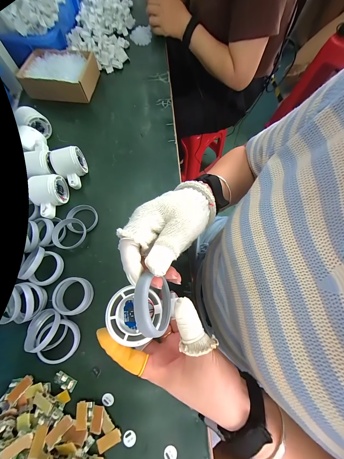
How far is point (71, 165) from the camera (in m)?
0.359
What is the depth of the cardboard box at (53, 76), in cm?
49.8
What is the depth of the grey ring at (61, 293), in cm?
31.0
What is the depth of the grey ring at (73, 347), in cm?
28.3
